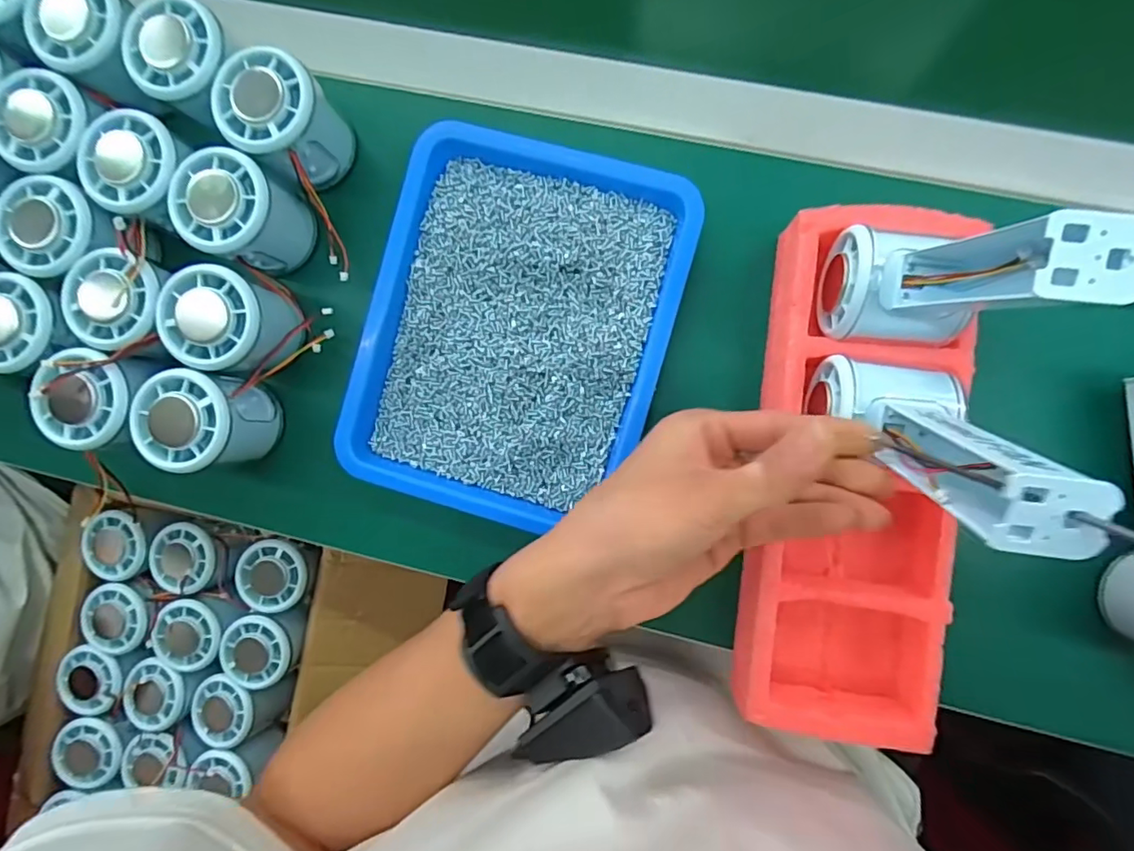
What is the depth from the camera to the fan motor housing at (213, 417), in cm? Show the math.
Edge pixels: (128, 420), (283, 420)
Physical size across the line of sight ≈ 9.2 cm
Apparent size = 283 - 128 = 155 px
Focal length ≈ 550 px
Depth = focal length * physical size / apparent size = 550 * 9.2 / 155 = 32.6 cm
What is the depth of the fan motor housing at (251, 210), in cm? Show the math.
Edge pixels: (179, 165), (300, 267)
Physical size across the line of sight ≈ 9.4 cm
Apparent size = sqrt((300 - 179)^2 + (267 - 165)^2) = 158 px
Depth = focal length * physical size / apparent size = 550 * 9.4 / 158 = 32.7 cm
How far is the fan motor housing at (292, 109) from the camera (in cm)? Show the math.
Edge pixels: (217, 73), (355, 159)
Physical size across the line of sight ≈ 9.6 cm
Apparent size = sqrt((355 - 217)^2 + (159 - 73)^2) = 163 px
Depth = focal length * physical size / apparent size = 550 * 9.6 / 163 = 32.4 cm
